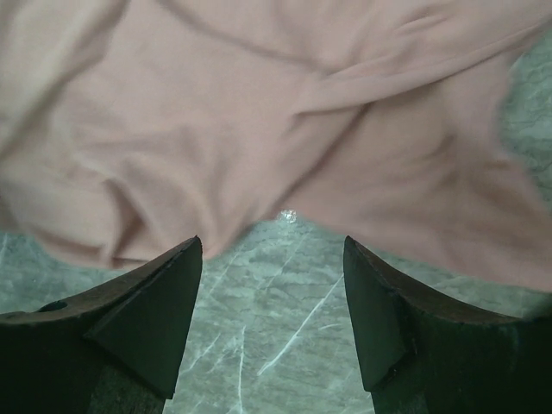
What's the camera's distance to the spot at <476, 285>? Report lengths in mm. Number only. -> 233
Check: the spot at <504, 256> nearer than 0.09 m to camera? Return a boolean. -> False
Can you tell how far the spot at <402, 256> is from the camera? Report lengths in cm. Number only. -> 24.0
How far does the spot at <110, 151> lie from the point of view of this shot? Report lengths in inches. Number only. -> 11.0
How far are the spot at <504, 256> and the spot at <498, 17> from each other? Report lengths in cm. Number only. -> 14.7
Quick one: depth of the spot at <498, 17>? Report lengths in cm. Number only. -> 19.3
